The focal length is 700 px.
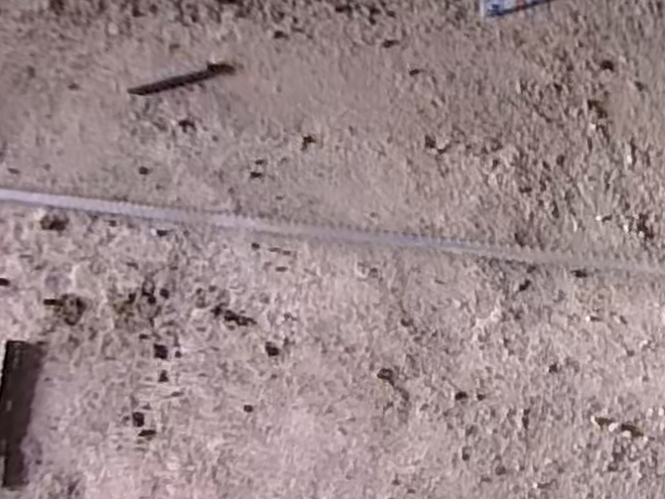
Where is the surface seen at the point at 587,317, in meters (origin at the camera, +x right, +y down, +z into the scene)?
(0.171, 0.044, 0.450)

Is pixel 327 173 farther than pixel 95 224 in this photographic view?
No

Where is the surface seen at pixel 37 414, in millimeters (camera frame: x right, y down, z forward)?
(-223, 137, 631)

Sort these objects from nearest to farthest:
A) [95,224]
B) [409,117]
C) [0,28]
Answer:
[409,117]
[95,224]
[0,28]

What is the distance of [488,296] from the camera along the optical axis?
1.578 ft

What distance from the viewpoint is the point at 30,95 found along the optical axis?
685 millimetres

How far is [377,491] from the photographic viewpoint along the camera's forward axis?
0.492 metres

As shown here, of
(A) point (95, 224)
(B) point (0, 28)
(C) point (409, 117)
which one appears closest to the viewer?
(C) point (409, 117)

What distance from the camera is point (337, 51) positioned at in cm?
56.4

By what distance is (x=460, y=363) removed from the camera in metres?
0.481

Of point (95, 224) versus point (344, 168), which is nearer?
point (344, 168)

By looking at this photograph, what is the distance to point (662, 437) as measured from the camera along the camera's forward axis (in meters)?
0.414

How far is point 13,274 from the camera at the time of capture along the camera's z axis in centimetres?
65.9

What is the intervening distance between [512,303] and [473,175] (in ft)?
0.311

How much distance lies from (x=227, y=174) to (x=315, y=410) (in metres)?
0.192

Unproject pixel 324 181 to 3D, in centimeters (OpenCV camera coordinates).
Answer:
(0.1, -4.7, 54.9)

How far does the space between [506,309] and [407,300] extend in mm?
71

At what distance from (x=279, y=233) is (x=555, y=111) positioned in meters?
0.220

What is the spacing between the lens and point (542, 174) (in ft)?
1.574

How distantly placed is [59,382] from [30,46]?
0.277 meters

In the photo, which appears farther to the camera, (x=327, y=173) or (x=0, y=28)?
(x=0, y=28)

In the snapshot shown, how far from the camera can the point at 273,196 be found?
1.854 ft

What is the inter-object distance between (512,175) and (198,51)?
0.270m
